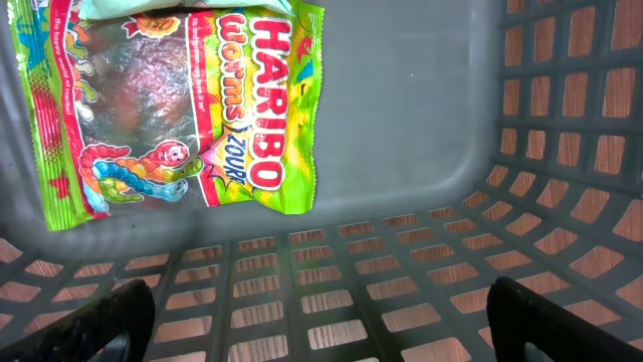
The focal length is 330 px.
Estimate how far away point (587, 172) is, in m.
0.191
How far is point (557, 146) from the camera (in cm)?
20.9
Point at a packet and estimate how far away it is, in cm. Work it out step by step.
Pixel: (173, 99)
Opposite edges: (30, 115), (314, 115)
Span in the image = 314 - 30 = 284 px
Physical span ≈ 17.1 cm
Distance = focal length · physical span / span in the image = 330 · 17.1 / 284 = 19.9 cm
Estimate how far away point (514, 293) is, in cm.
8.3
